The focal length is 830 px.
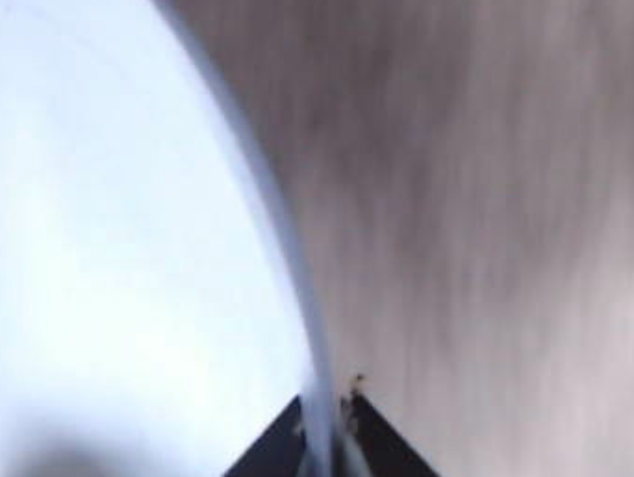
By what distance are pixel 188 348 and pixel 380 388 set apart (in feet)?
0.198

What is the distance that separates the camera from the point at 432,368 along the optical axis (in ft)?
0.630

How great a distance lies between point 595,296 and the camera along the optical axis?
6.62 inches

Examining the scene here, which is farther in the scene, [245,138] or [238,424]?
[238,424]

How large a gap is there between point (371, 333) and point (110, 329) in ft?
0.204

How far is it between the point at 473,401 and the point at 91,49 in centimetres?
11.0

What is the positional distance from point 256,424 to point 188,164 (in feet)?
0.157

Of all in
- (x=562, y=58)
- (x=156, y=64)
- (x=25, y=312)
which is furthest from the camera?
(x=25, y=312)

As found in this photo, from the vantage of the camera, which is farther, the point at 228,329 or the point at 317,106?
the point at 317,106

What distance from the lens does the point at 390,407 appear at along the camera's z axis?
20.1cm

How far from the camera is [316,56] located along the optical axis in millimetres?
191

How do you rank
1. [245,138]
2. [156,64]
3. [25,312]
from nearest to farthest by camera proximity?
[245,138]
[156,64]
[25,312]

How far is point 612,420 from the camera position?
6.76 inches

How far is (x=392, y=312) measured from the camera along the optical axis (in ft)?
0.639

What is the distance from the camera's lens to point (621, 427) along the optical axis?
0.171 meters

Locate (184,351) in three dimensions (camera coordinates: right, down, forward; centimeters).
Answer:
(-2.5, 2.2, 15.9)

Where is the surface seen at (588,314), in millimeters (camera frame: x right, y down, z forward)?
(55, 16, 170)

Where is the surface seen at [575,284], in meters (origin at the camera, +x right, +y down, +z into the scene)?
(0.053, 0.009, 0.170)

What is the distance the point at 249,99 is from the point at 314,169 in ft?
0.079

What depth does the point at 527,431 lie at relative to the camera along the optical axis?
7.18 inches

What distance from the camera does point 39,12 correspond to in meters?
0.154

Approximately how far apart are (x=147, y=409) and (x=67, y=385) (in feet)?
0.075

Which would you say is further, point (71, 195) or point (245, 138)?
point (71, 195)
